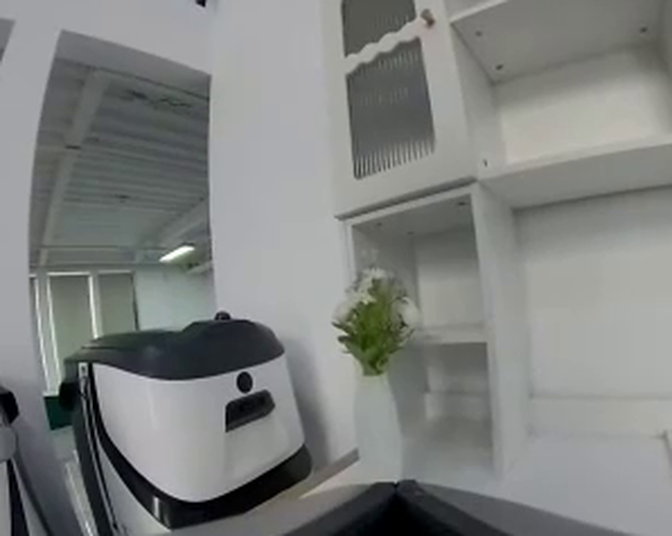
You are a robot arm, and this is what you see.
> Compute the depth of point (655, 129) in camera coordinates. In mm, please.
490 mm.
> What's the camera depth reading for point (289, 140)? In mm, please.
1229 mm.
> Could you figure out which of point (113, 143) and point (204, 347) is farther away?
Point (113, 143).
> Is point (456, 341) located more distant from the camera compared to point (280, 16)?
No.
